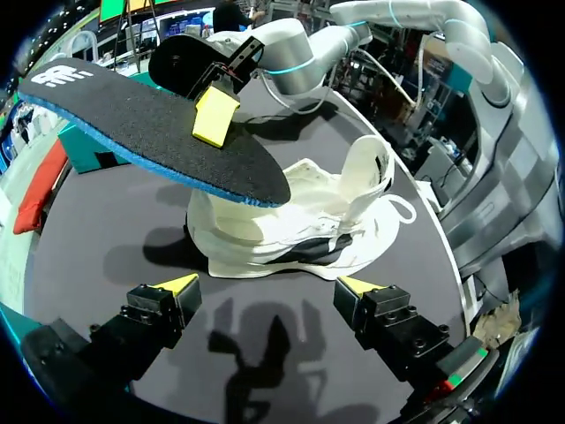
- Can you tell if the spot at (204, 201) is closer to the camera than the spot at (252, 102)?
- yes
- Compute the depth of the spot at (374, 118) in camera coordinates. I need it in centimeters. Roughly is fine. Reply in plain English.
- The depth is 245 cm.
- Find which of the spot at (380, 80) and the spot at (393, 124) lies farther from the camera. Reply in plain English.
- That's the spot at (393, 124).
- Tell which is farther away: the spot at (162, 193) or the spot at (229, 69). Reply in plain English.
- The more distant is the spot at (162, 193).
